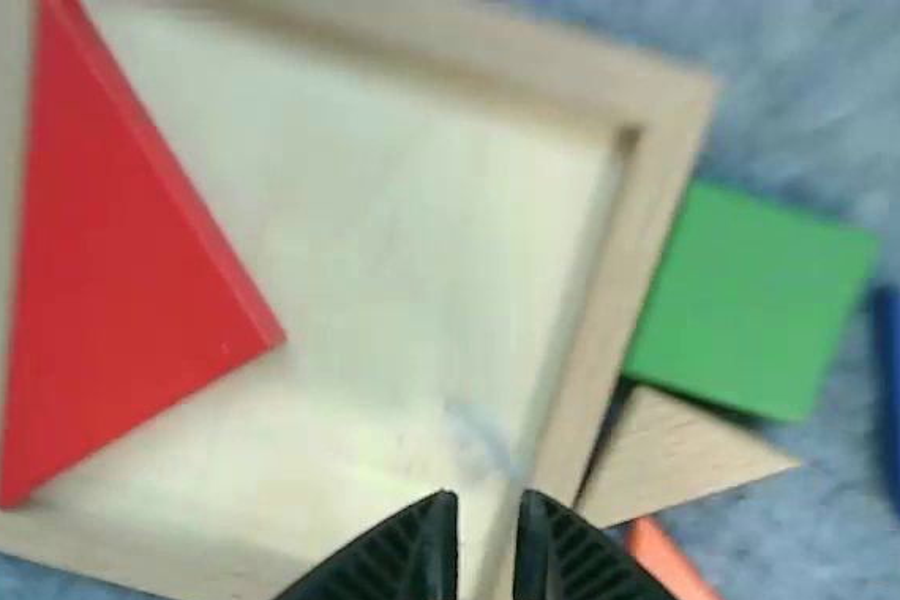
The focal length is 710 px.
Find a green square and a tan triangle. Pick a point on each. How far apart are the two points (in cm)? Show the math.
Green square: at (760, 280), depth ~ 12.0 cm
Tan triangle: at (671, 453), depth ~ 13.2 cm
Gap across the image ~ 3.3 cm
Depth gap = 13.2 - 12.0 = 1.2 cm
Distance = sqrt(gap across the image**2 + depth gap**2) = sqrt(3.3**2 + 1.2**2) = 3.5 cm
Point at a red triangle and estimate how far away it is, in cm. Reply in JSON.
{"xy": [139, 307], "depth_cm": 12.2}
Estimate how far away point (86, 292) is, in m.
0.121
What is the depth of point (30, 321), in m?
0.123
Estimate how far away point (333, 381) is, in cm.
13.3
